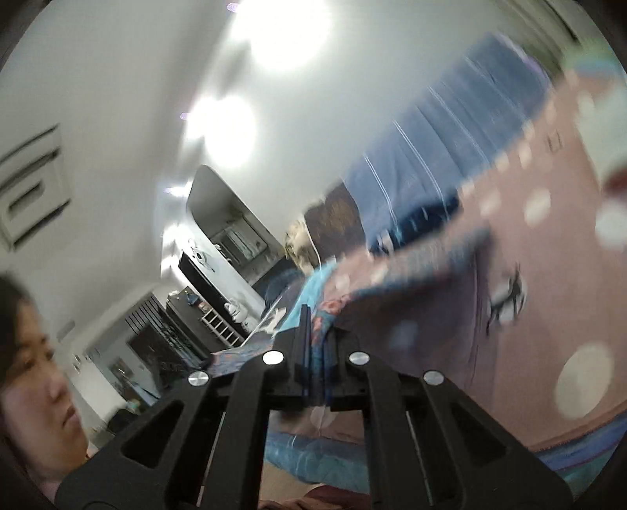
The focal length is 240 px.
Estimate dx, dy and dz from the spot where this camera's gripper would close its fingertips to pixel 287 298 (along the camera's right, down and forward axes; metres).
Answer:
(-0.150, 0.240, 1.176)

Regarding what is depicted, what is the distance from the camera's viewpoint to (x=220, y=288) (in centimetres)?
375.3

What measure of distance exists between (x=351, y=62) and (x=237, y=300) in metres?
3.384

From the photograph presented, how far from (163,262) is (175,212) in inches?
60.03

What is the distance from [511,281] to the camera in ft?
0.827

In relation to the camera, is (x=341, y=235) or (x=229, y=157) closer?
(x=341, y=235)

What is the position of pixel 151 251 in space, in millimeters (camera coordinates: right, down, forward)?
(-2847, 47, 3526)

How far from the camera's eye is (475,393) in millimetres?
182

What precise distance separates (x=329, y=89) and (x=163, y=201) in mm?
2600

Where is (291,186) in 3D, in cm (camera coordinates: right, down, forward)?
(-18.9, -53.2, 200.3)

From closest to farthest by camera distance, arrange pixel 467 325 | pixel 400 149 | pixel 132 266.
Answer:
pixel 467 325
pixel 400 149
pixel 132 266

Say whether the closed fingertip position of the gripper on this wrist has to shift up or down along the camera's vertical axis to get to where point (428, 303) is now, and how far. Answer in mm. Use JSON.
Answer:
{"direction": "down", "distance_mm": 61}

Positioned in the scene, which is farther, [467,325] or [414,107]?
[414,107]

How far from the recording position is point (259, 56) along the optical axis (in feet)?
4.904

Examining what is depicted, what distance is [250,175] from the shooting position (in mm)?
2193

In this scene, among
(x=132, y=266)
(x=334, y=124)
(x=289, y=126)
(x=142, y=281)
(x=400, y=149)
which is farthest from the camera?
(x=142, y=281)

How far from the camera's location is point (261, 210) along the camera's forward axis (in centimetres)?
234.4

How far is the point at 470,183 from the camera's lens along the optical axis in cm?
83.5

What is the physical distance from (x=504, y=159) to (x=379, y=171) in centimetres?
80.1

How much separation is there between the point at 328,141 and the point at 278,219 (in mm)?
941

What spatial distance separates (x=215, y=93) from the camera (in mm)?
1842

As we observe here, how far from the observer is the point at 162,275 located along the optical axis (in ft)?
14.663

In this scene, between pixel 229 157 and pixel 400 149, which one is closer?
pixel 400 149

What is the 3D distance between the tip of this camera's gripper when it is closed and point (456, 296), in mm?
313

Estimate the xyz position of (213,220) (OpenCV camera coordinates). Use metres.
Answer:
(-1.827, -0.507, 4.091)

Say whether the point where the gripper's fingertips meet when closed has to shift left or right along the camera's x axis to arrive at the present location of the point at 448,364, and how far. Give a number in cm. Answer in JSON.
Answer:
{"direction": "right", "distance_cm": 17.0}

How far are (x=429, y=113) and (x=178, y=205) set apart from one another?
330.8cm
